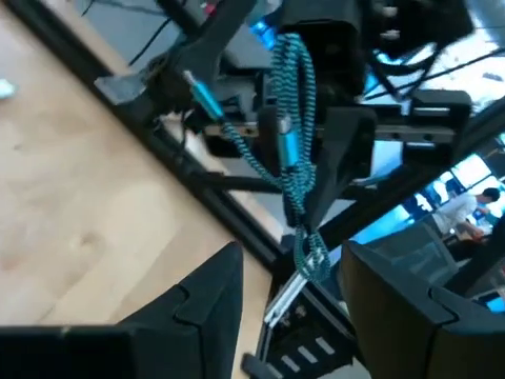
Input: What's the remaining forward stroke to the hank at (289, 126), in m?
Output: Approx. 0.061 metres.
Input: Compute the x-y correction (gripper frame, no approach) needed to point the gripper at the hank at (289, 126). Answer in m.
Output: Right 0.004 metres, up 0.030 metres.
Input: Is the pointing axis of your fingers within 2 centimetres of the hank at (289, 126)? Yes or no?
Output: No
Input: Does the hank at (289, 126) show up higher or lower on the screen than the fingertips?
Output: Higher.
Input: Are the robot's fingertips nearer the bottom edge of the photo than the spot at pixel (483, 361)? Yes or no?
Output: No.
